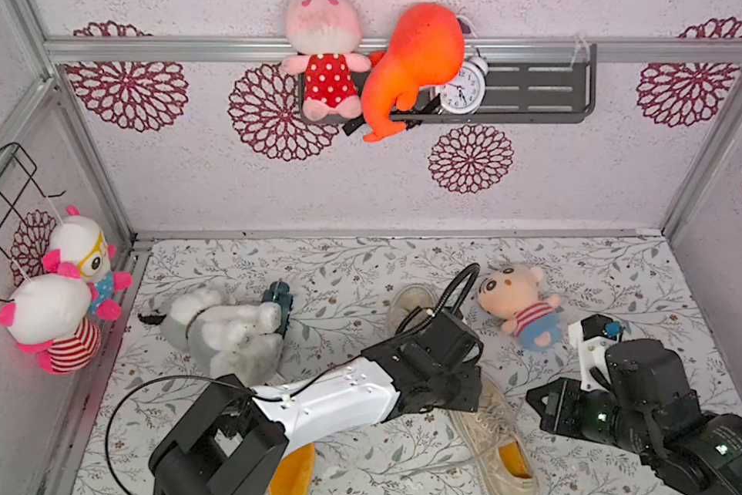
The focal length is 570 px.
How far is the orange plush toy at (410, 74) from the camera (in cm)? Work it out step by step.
Actual size ~ 21.1 cm
Opposite edges: (378, 139), (443, 8)
Size in the image = sqrt((443 - 378)**2 + (139 - 8)**2) = 146 px
Depth = focal length * actual size / size in the image = 570 * 21.1 / 146 = 82.4 cm
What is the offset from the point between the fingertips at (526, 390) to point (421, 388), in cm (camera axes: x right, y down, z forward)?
-14.4, -1.7, -8.1
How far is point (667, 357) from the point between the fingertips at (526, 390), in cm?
23.7
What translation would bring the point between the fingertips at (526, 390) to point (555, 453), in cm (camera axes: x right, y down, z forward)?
9.3, 13.3, 17.3
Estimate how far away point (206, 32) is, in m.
0.94
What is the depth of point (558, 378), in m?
0.65
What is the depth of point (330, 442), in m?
0.94
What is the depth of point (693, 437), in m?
0.52
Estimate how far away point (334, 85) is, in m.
0.88
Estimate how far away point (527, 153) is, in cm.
114.3
